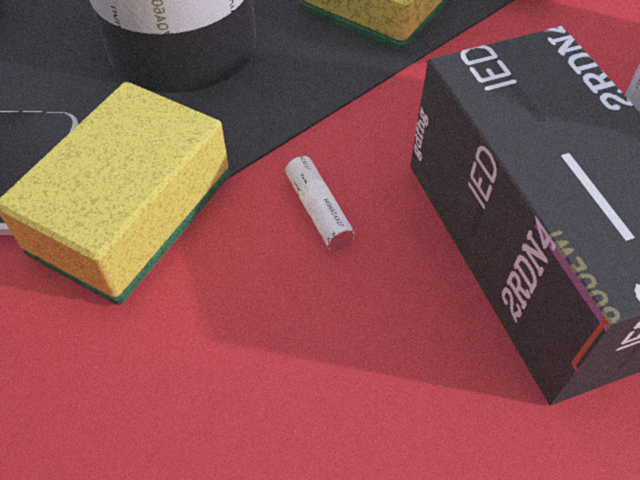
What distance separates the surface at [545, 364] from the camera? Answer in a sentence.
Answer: In this image, the depth of the surface at [545, 364] is roughly 0.263 meters.
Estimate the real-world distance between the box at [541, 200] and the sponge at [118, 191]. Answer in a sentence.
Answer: As the crow flies, the box at [541, 200] to the sponge at [118, 191] is 0.170 meters.
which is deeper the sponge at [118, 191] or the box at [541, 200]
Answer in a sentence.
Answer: Of the sponge at [118, 191] and the box at [541, 200], the more distant from the viewpoint is the sponge.
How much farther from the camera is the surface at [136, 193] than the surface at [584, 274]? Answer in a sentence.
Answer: The front-to-back separation from the surface at [584, 274] back to the surface at [136, 193] is 0.058 meters.
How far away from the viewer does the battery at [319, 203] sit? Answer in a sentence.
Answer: The estimated depth of the battery at [319, 203] from the camera is 0.313 meters.
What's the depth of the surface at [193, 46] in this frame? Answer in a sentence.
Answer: From the lens, the surface at [193, 46] is about 0.350 meters away.
